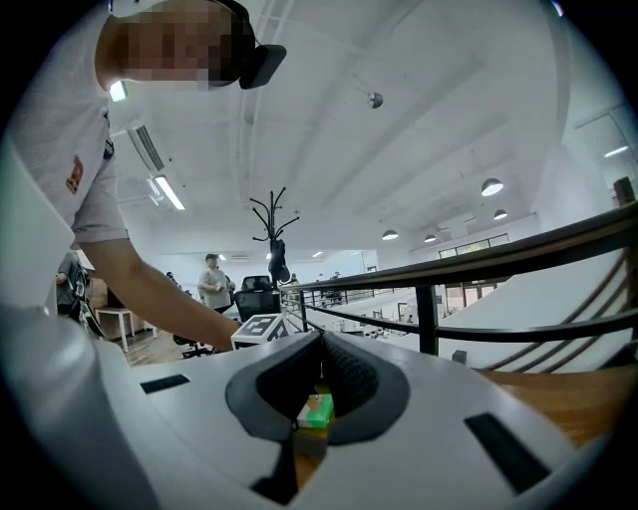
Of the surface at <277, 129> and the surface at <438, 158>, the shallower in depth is the surface at <277, 129>.
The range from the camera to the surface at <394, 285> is 60 cm.
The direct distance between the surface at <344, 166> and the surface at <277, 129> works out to 220 cm.
